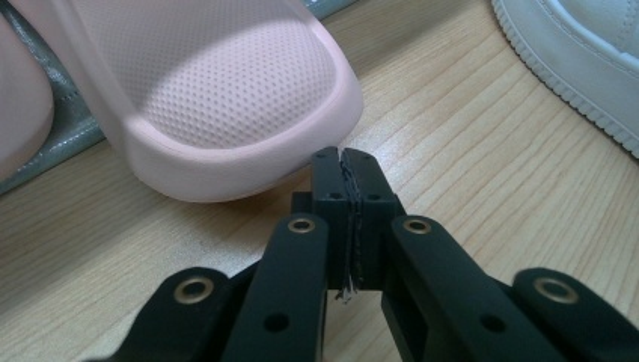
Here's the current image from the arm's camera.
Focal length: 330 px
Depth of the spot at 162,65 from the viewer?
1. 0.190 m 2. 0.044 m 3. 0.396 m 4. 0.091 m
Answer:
4
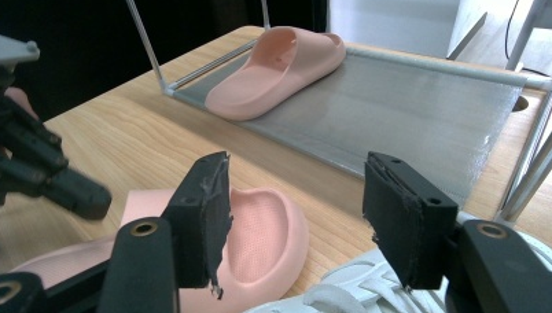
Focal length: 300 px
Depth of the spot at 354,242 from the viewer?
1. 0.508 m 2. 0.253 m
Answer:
2
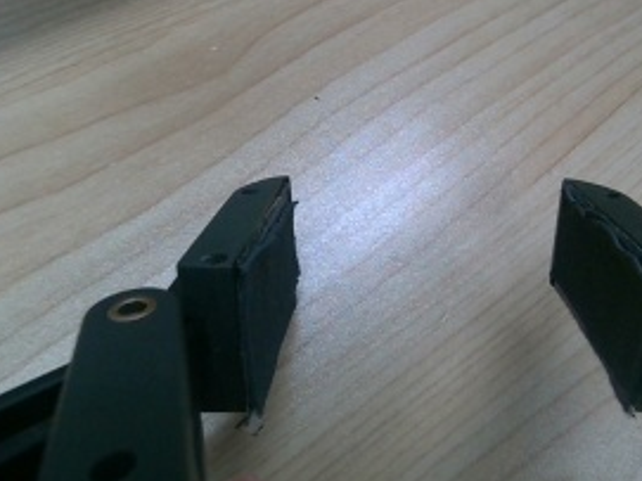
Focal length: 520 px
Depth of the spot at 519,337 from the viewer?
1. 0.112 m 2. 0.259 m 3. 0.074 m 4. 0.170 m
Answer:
1
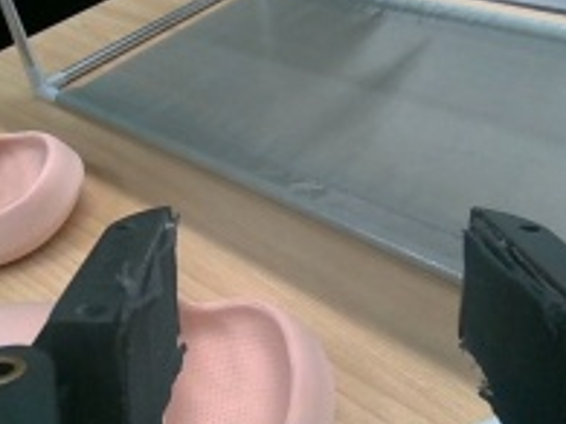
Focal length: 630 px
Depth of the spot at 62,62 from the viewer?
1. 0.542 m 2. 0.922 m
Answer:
1
